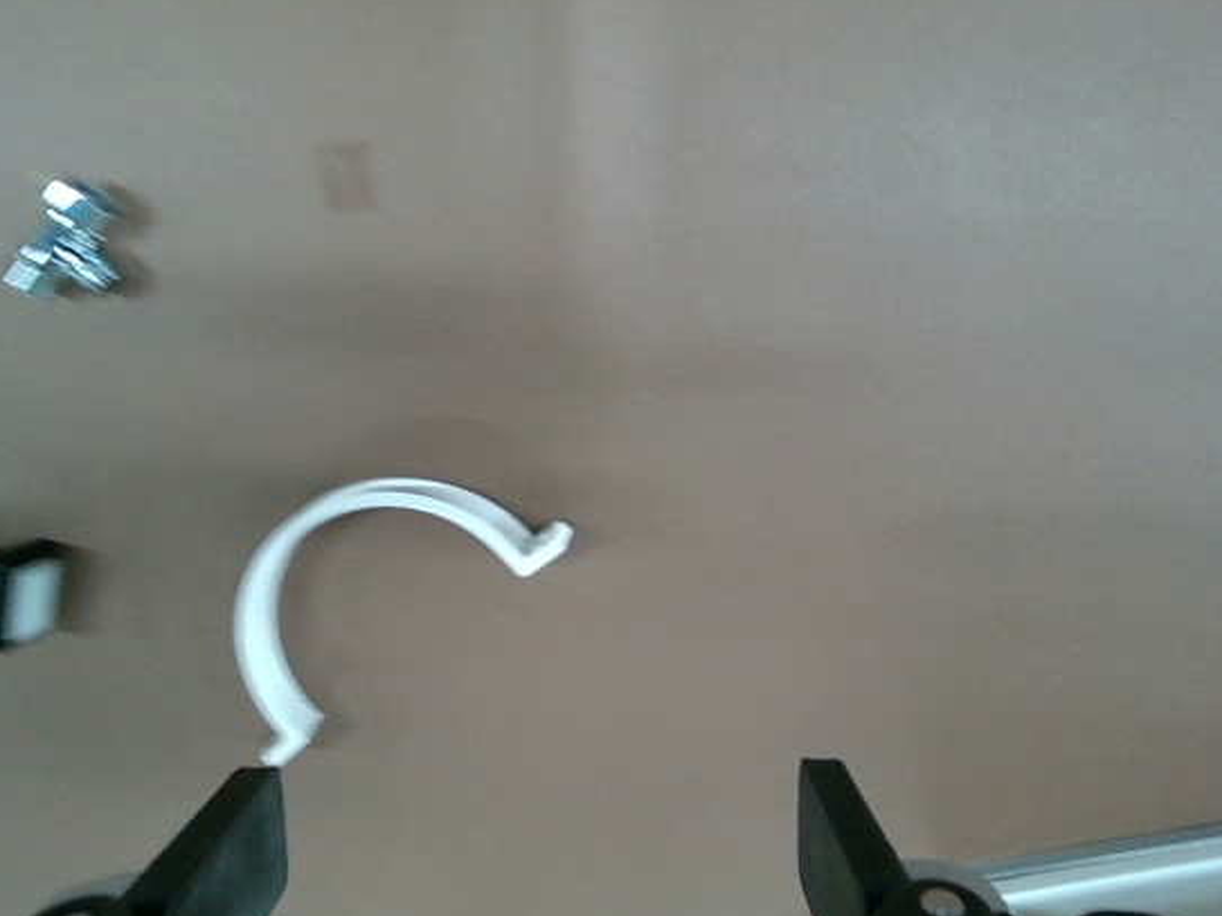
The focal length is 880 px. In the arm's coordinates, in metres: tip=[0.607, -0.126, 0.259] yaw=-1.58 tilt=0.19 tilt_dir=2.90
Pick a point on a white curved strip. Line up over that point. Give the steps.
White curved strip: at (520, 548)
Spot straight below the gripper: (604, 429)
Error right in the picture: about -0.041 m
Error up in the picture: about -0.053 m
Picture right, in the arm's axes = (cos(yaw), sin(yaw)) = (cos(-1.58), sin(-1.58)) = (-0.009, -1.000)
Picture up, in the arm's axes = (-sin(yaw), cos(yaw)) = (1.000, -0.009)
Move = error right * picture right + error up * picture up = -0.041 * (-0.009, -1.000) + (-0.053) * (1.000, -0.009) = (-0.053, 0.041) m
New position = tip + move = (0.607, -0.126) + (-0.053, 0.041) = (0.554, -0.085) m
Length of the move = sqrt((-0.053)^2 + 0.041^2) = 0.067 m
Already lined up (within 0.02 m)? 0.067 >= 0.02, so no
